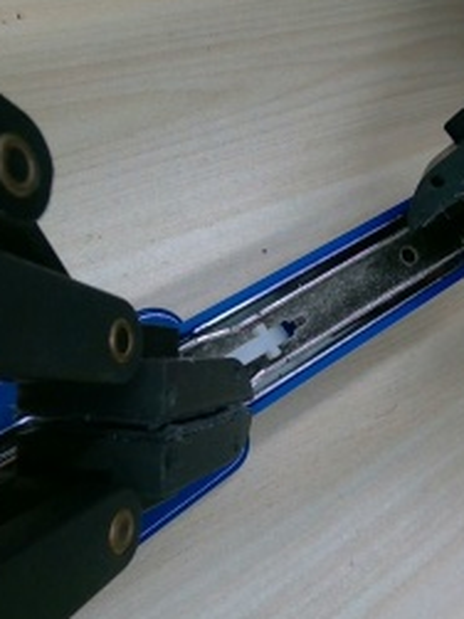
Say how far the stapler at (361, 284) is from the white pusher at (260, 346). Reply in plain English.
Measured point to point, the stapler at (361, 284) and the white pusher at (260, 346) are 40 millimetres apart.
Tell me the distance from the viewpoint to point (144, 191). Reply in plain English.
Point (144, 191) is at a depth of 158 millimetres.
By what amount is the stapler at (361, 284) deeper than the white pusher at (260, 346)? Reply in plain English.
The difference in camera distance, the stapler at (361, 284) minus the white pusher at (260, 346), is 27 millimetres.
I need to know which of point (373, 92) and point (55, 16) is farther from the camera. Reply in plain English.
Between point (373, 92) and point (55, 16), the object deeper in the scene is point (373, 92).
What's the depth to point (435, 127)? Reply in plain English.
Along the camera's viewing axis, point (435, 127) is 195 millimetres out.
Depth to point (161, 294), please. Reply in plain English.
Looking through the camera, point (161, 294) is about 151 millimetres away.
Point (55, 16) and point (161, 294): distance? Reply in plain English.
The straight-line distance between point (55, 16) and point (161, 294) is 89 millimetres.
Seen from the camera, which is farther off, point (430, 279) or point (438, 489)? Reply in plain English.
Between point (438, 489) and point (430, 279), the one that lies farther from the camera is point (438, 489).
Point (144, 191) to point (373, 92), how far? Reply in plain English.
The Euclidean distance from point (144, 191) to point (373, 92) measures 91 millimetres.
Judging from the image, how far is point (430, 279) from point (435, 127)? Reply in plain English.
A straight line from point (430, 279) to point (435, 127) would be 84 millimetres long.
